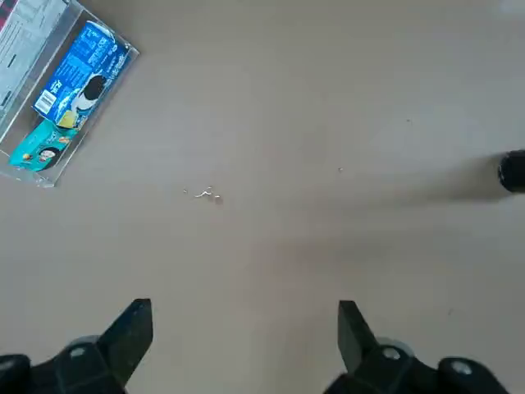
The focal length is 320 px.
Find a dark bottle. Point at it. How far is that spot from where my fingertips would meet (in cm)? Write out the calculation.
Where the fingertips would meet: at (247, 304), depth ~ 15.6 cm
Dark bottle: at (511, 170), depth ~ 59.2 cm
Ahead = object depth - fingertip depth = 59.2 - 15.6 = 43.6 cm
Right of the fingertips ~ 47.3 cm
Down from the fingertips ~ -10.9 cm
Distance = sqrt(ahead**2 + right**2 + down**2) = sqrt(43.6**2 + 47.3**2 + (-10.9)**2) = 65.2 cm
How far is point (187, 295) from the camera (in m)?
0.644
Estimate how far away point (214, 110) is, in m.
0.609
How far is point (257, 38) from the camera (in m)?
0.597
